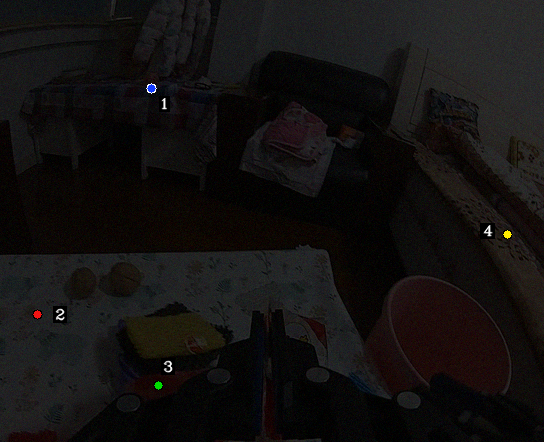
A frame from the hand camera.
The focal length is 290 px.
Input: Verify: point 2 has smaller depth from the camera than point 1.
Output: Yep.
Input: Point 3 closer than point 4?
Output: Yep.
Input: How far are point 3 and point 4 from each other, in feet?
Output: 3 ft.
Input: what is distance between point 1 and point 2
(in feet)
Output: 4 ft.
